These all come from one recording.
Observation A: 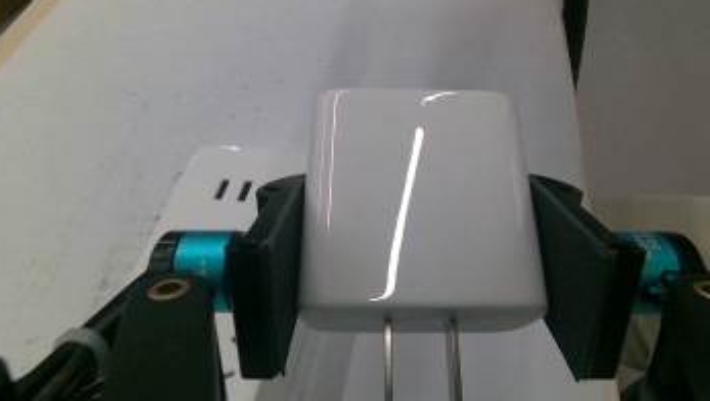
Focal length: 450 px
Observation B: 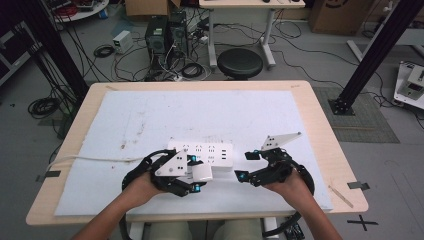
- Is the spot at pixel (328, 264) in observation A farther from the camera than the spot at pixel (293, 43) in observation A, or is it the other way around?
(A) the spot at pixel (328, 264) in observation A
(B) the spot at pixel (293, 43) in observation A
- (B) the spot at pixel (293, 43) in observation A
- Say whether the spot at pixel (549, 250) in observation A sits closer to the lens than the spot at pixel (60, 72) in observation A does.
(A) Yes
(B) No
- (A) Yes
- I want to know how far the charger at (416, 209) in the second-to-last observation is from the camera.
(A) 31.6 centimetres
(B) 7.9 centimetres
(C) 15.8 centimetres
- (B) 7.9 centimetres
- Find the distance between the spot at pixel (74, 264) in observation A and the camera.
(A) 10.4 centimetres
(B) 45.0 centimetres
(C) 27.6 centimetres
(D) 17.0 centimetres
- (C) 27.6 centimetres
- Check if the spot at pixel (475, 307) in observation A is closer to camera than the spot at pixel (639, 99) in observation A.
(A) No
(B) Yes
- (B) Yes
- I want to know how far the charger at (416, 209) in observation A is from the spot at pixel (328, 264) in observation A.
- 1.8 centimetres.
